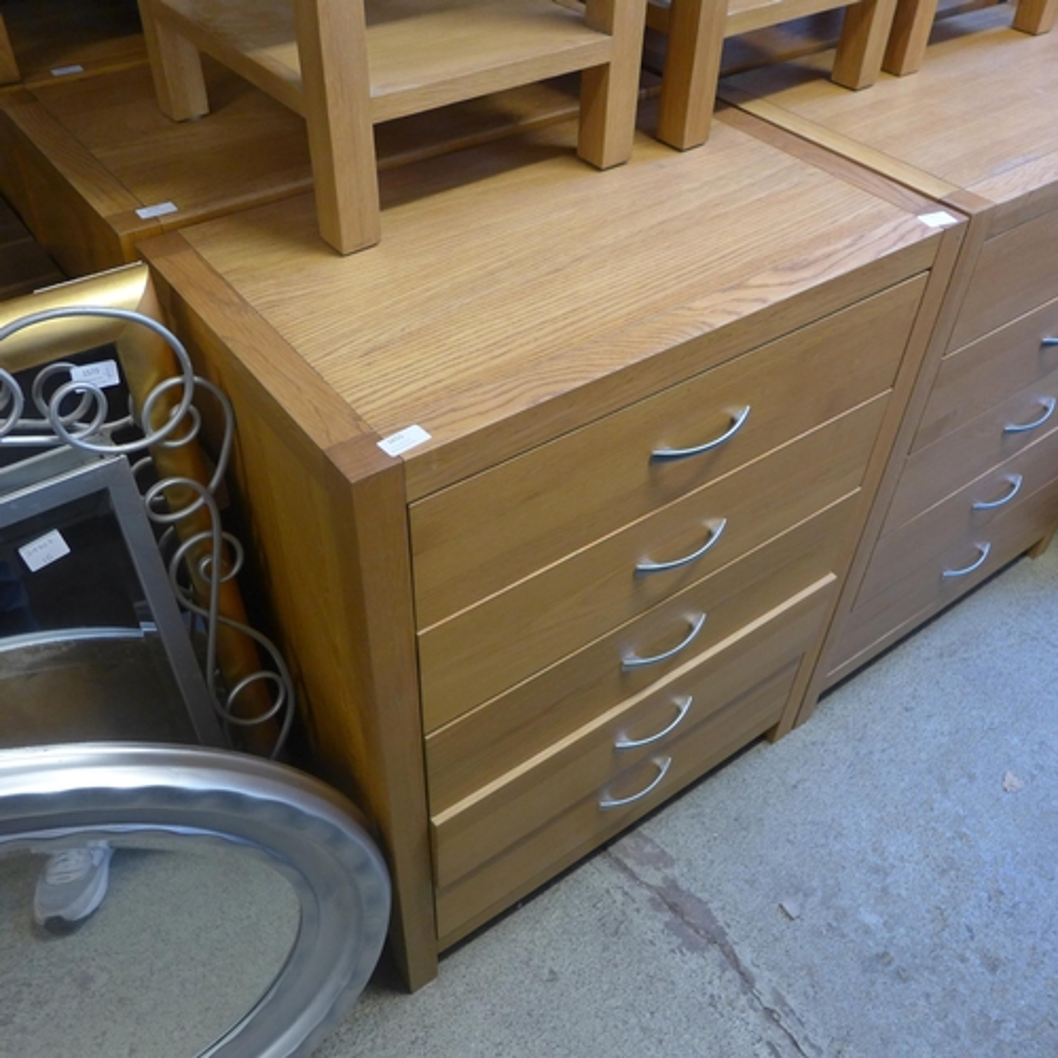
In camera coordinates, the wooden drawer front at <623, 462> has a depth of 1.70 metres.
The distance of the metal drawer handle at <709, 443> from the oak chest of drawers at <557, 477> is about 0.21 metres.
distance from the wooden drawer front at <623, 462> to the spot at <513, 28> is roughly 0.52 metres
From the viewpoint of this photo, the oak chest of drawers at <557, 477> is 1.64 metres away.
Of the two, the spot at <777, 618> and the metal drawer handle at <709, 443>, the one nearest the camera is the metal drawer handle at <709, 443>.
The range from the camera to the spot at <513, 28> is 1.79 metres.
The spot at <159, 28> has a depth from the camera of 1.82 metres.
